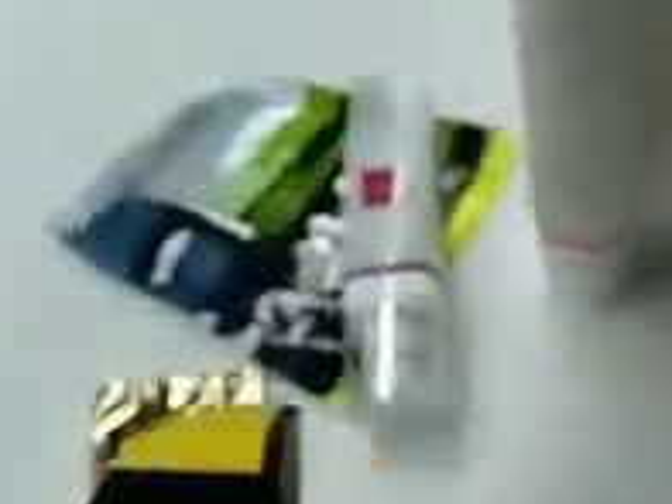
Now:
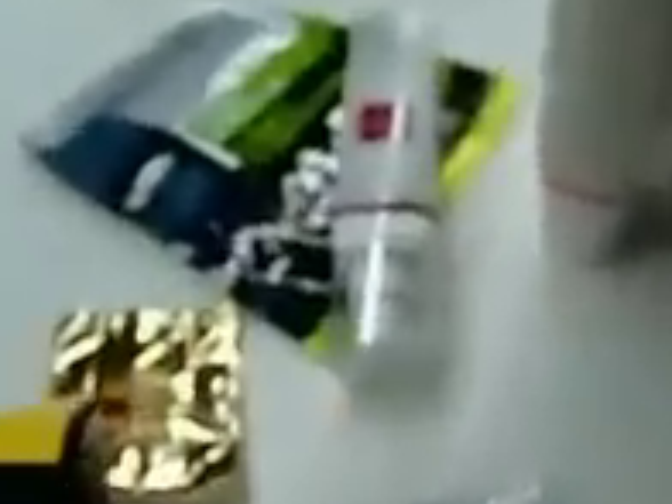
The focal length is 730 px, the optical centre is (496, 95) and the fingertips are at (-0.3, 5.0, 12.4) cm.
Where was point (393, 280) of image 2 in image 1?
[404, 337]
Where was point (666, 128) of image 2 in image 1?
[651, 174]
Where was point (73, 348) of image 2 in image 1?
[110, 417]
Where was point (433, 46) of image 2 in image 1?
[428, 108]
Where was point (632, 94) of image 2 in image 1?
[611, 145]
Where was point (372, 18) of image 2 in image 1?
[367, 86]
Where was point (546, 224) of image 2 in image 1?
[548, 273]
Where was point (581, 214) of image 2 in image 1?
[577, 262]
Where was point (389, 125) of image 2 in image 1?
[390, 188]
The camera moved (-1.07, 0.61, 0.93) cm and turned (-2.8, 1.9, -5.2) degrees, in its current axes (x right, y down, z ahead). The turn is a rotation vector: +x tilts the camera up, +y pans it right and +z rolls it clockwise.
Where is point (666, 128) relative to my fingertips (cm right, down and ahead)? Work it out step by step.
Match in image 1: (651, 174)
Lens distortion: small
Without the rotation = (651, 174) rotated by (2.8, -1.9, 5.2) degrees = (619, 150)
Parallax in x = 619 - 666 = -47 px
Pixels from centre = 619 - 496 = 123 px
Depth = (focal length * move right - pixels from centre * move ahead) / parallax = (730 * (-1.07) - 123 * 0.93) / (-47) = (-781.1 - 114.39) / (-47) = -895.49 / (-47) = 19.1 cm
Right of the camera = (x - centre x) * depth / focal length = (666 - 496) * 19.1 / 730 = 4.4 cm
Down from the camera = (y - centre y) * depth / focal length = (128 - 95) * 19.1 / 730 = 0.9 cm
Offset = (right, down, depth) - fingertips = (4.4, 0.9, 19.1) - (-0.3, 5.0, 12.4) = (4.7, -4.1, 6.7) cm
Between the fingers? no
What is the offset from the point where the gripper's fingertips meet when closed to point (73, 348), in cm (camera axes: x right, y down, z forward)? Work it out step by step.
Match in image 1: (110, 417)
Lens distortion: too large to triangulate
Estimated depth ≈ 18.2 cm
Right of the camera ≈ -12.6 cm
Down from the camera ≈ 7.5 cm
Offset = (right, down, depth) - fingertips = (-12.6, 7.5, 18.2) - (-0.3, 5.0, 12.4) = (-12.3, 2.5, 5.8) cm
Between the fingers? no
